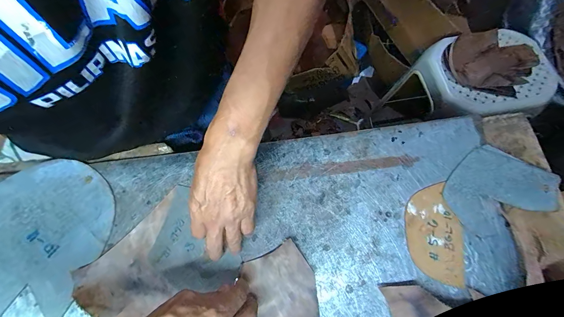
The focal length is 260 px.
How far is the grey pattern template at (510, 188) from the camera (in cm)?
35.8
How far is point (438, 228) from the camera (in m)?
0.351
